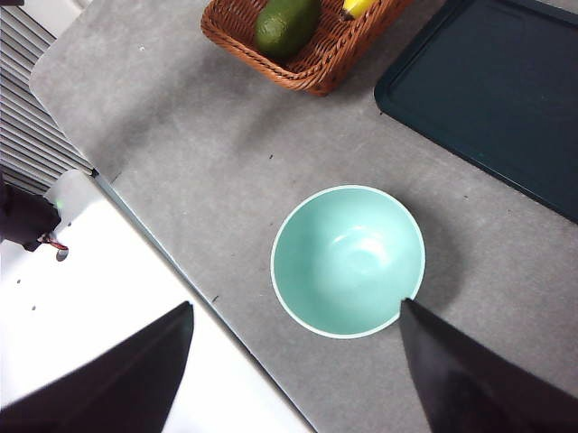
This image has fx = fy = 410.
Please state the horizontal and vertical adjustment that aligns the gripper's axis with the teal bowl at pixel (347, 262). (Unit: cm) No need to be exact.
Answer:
Right: 5 cm; down: 10 cm
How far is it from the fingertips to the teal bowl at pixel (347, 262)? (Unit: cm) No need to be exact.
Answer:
Around 24 cm
